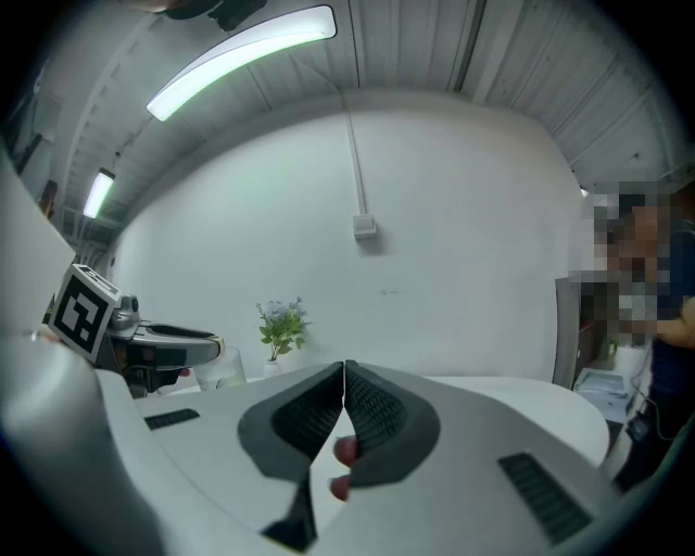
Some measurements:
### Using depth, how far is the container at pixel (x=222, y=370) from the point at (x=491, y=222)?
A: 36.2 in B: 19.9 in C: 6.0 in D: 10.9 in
A: 36.2 in

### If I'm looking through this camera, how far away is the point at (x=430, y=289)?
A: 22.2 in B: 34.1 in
A: 22.2 in

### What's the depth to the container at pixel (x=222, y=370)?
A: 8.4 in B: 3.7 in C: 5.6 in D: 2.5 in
C: 5.6 in

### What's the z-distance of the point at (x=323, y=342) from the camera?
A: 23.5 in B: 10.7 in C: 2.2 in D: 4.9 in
A: 23.5 in

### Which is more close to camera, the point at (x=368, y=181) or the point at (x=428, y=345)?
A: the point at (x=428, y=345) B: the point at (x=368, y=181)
A: the point at (x=428, y=345)

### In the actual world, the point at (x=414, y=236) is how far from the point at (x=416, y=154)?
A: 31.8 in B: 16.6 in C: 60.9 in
B: 16.6 in

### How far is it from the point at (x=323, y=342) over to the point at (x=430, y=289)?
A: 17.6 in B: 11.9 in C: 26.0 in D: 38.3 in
A: 17.6 in

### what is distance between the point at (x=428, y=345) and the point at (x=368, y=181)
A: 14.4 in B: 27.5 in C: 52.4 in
B: 27.5 in

